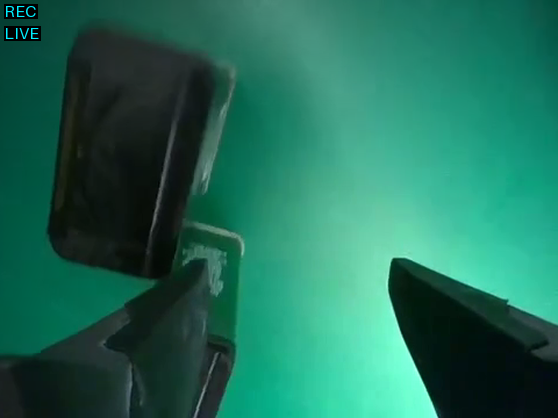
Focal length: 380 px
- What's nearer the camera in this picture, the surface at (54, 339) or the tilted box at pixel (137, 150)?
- The tilted box at pixel (137, 150).
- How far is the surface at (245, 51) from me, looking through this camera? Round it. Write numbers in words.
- Sixteen centimetres.
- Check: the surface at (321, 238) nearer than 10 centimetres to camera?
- No.
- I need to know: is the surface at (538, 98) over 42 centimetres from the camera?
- No.
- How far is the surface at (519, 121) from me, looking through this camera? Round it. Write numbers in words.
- Eighteen centimetres.
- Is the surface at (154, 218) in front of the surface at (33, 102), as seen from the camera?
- Yes.
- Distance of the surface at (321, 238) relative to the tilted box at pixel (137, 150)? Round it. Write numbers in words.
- Twelve centimetres.
